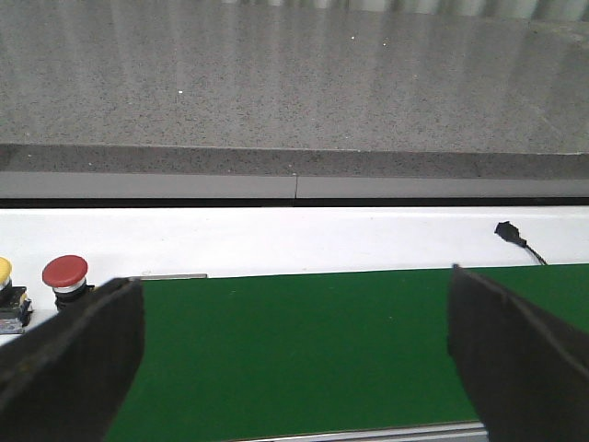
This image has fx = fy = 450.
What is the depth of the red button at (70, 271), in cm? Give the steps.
Physical size: about 3.7 cm
Endpoints: (43, 271), (86, 271)
Size in pixels = 86 - 43 = 43 px
Distance from the camera = focal length * physical size / size in pixels = 450 * 3.7 / 43 = 38.7 cm
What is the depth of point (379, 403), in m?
0.340
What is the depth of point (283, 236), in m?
0.578
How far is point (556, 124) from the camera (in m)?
0.669
